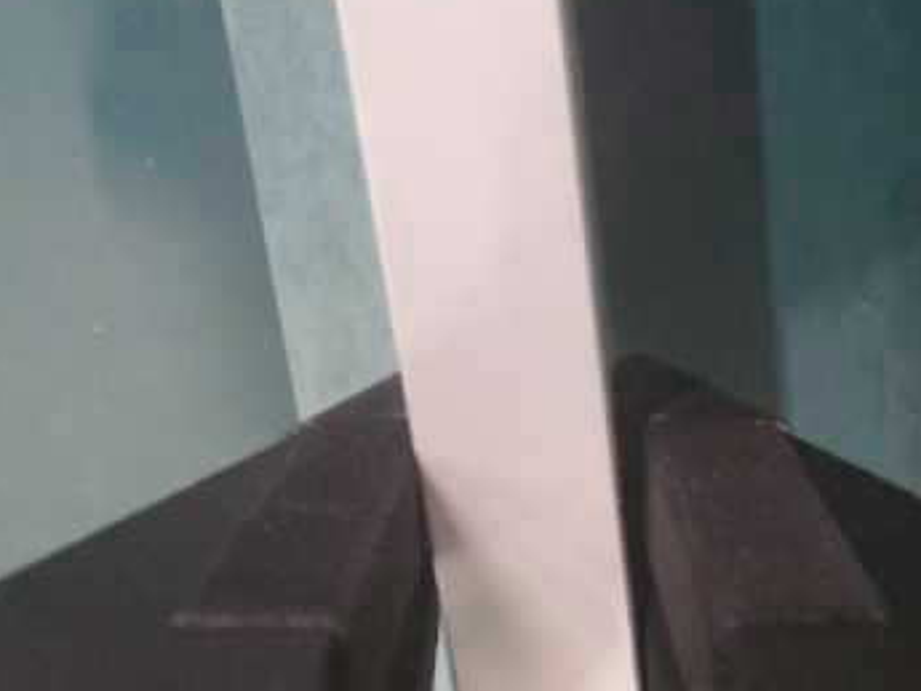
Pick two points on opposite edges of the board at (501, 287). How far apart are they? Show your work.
Physical span: about 1.4 cm
Edges: (389, 306), (591, 272)
Span in pixels = sqrt((591 - 389)^2 + (306 - 272)^2) = 205 px
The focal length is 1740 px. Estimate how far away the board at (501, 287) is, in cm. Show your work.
Depth = focal length * physical span / span in pixels = 1740 * 1.4 / 205 = 11.9 cm
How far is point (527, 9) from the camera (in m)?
0.111
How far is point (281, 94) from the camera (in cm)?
14.1
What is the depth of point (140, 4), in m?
0.140
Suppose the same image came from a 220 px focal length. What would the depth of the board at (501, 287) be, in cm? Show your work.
Depth = focal length * physical span / span in pixels = 220 * 1.4 / 205 = 1.5 cm
